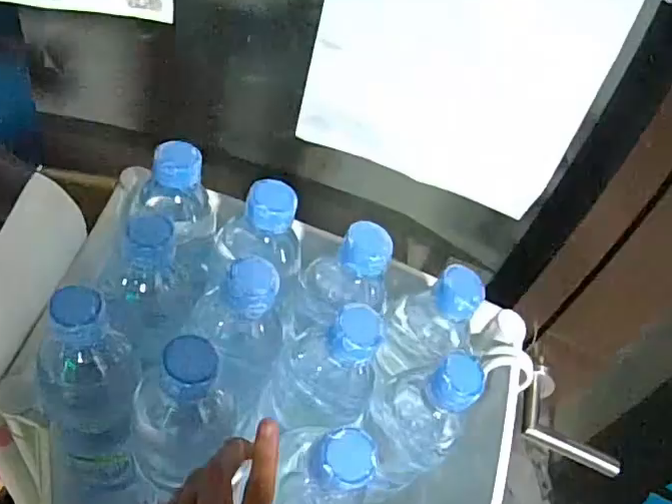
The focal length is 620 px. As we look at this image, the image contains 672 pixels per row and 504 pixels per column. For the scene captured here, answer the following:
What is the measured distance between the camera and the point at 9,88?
866 millimetres

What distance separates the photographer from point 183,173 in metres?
0.390

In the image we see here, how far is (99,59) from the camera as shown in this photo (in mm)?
1953

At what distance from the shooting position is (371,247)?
1.297 feet

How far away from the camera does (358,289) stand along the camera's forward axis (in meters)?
0.427

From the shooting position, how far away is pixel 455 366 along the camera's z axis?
353mm
